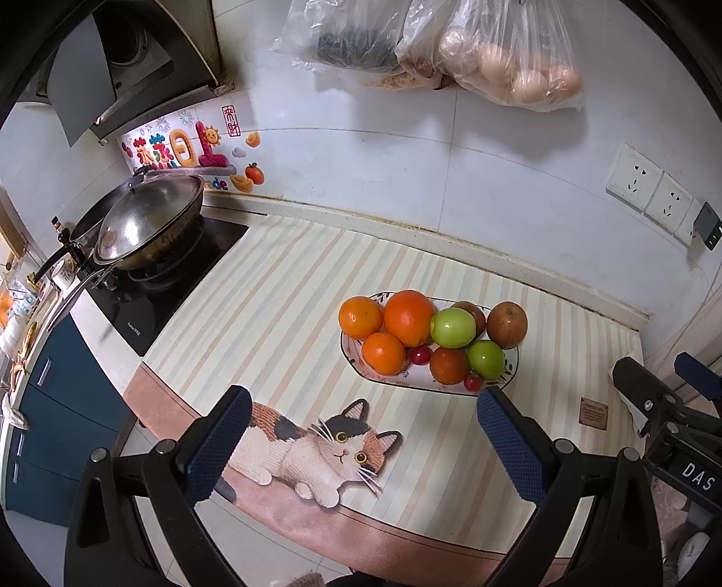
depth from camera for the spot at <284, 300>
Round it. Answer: 49 cm
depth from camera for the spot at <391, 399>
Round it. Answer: 38 cm
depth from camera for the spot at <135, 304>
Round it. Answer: 50 cm
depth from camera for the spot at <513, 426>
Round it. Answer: 8 cm
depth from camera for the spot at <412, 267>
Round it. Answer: 53 cm
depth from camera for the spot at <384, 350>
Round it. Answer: 36 cm
